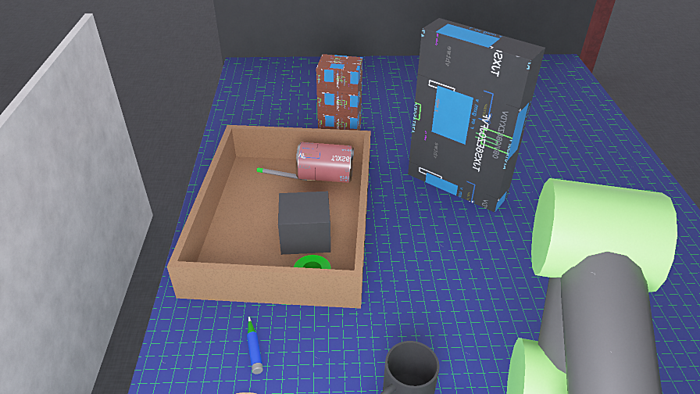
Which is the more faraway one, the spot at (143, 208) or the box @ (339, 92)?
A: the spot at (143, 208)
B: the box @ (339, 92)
A: the spot at (143, 208)
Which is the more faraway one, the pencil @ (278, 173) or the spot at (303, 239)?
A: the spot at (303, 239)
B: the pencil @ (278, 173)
B: the pencil @ (278, 173)
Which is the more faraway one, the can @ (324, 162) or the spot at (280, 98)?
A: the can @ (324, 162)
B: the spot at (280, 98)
B: the spot at (280, 98)
